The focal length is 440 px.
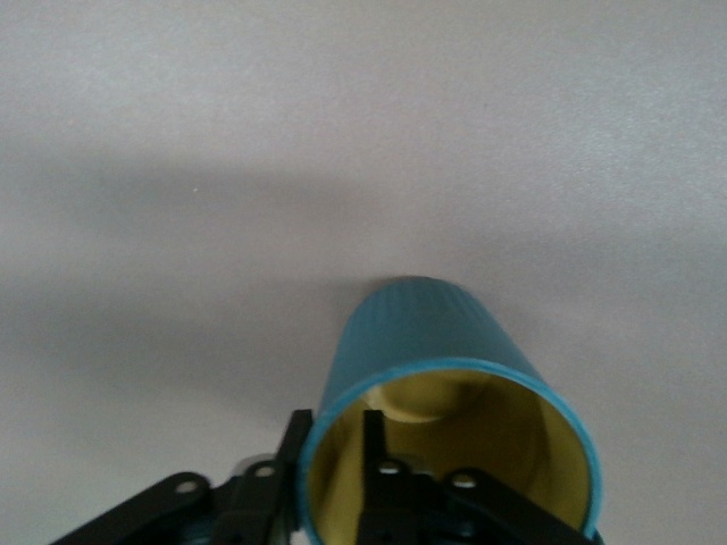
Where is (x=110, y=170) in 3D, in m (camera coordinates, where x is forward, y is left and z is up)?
(0.204, 0.119, 0.048)

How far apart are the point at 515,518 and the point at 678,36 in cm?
19.3

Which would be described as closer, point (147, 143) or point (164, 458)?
point (147, 143)

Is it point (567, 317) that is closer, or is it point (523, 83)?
point (523, 83)

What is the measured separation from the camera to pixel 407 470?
11.7 cm

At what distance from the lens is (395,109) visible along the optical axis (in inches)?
7.35

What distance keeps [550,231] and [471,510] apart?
5.30 inches

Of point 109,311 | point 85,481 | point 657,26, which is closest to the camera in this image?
point 657,26

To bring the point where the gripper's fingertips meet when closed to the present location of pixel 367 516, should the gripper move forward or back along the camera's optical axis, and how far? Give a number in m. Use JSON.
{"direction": "back", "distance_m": 0.073}

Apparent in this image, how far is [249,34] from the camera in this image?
184mm

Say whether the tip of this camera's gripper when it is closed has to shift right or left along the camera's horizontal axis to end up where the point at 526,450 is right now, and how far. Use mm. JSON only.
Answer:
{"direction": "right", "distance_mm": 71}

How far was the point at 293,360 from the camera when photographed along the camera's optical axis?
0.219 metres

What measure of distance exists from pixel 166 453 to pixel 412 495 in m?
0.187

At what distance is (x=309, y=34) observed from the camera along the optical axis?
182mm

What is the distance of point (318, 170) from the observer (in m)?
0.195

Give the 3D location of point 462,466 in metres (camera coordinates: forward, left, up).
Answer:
(0.179, -0.039, -0.078)

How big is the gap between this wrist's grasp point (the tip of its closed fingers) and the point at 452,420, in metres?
0.066

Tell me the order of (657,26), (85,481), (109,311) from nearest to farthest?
(657,26) < (109,311) < (85,481)

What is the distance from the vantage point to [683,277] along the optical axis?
198 mm

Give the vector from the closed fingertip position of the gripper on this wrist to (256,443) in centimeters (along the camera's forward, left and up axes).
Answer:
(6.9, 4.8, -3.0)

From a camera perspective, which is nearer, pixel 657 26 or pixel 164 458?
pixel 657 26

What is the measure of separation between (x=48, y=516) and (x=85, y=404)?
0.276 ft

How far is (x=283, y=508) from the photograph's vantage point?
0.107m

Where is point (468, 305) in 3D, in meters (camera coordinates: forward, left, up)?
(0.179, -0.042, -0.013)

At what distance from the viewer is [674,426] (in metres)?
0.216

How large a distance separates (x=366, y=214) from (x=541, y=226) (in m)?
0.078

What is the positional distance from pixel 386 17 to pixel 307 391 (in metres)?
0.174
